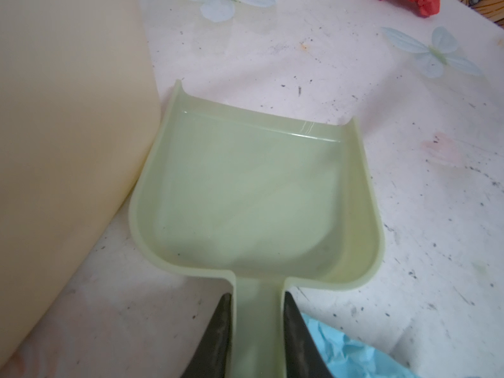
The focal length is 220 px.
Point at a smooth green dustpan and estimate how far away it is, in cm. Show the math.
Location: (254, 208)
Opposite edges: (231, 341), (281, 117)
Size in pixels = √((281 - 231)² + (341 - 117)²) = 230 px
True size ≈ 12.9 cm
Distance = focal length × true size / size in pixels = 220 × 12.9 / 230 = 12.3 cm
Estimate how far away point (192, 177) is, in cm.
12.8
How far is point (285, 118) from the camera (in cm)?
15.8
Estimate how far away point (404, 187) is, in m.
0.15
